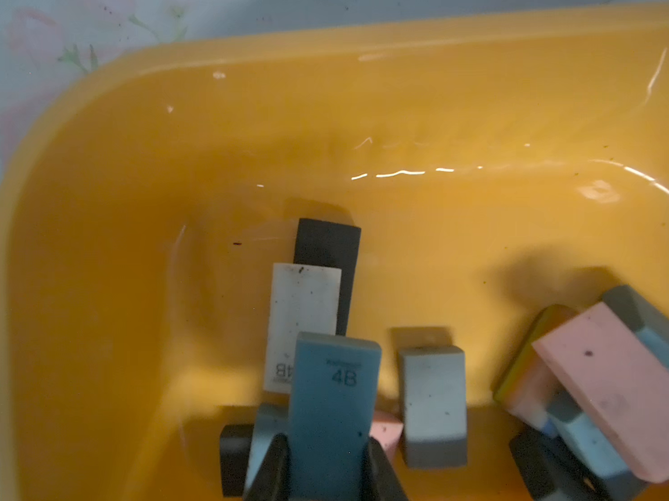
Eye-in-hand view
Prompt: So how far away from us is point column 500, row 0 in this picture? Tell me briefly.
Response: Roughly 0.136 metres.

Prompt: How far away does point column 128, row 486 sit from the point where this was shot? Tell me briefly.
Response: Close to 0.097 metres.

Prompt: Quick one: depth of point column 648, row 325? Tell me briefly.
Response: About 0.111 metres from the camera.

